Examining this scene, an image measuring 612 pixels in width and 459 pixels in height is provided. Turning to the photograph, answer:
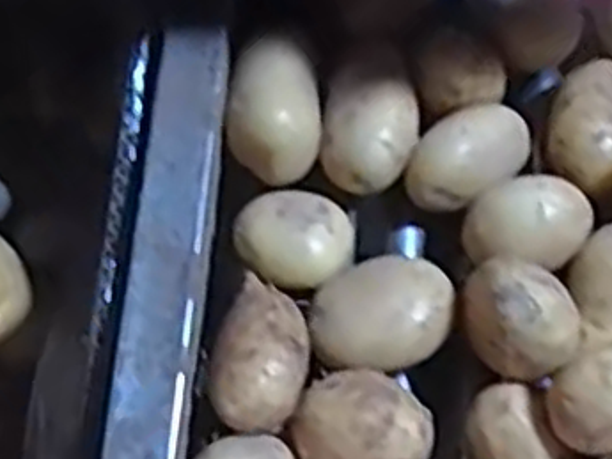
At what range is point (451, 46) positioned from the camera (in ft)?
1.505

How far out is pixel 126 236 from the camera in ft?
1.351

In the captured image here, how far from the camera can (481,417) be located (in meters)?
0.418

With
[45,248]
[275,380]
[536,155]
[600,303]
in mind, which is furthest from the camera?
[45,248]

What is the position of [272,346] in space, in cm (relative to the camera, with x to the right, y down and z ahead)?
(-1.2, 4.3, 39.6)

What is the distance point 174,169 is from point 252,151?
1.62 inches

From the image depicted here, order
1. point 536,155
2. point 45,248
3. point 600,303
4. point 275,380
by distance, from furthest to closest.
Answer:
point 45,248 → point 536,155 → point 600,303 → point 275,380

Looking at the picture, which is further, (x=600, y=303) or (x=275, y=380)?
(x=600, y=303)

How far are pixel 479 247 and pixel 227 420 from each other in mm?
128

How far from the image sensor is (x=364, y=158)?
0.444 metres

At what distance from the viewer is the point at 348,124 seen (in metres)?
0.448

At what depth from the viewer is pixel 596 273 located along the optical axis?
44.0cm

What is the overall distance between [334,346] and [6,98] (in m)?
0.406

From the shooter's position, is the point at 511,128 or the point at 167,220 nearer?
the point at 167,220

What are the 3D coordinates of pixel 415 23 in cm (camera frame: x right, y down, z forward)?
(4.8, -9.0, 47.4)

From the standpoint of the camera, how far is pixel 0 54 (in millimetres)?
709

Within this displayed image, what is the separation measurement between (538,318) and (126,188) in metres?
0.164

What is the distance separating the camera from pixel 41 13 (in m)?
0.699

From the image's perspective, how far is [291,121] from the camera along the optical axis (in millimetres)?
437

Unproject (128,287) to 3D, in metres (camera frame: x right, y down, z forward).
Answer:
(-0.066, 0.022, 0.397)

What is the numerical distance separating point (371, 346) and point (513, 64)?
14.4 cm

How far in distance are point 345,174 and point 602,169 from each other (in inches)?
4.25

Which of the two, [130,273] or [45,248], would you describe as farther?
[45,248]
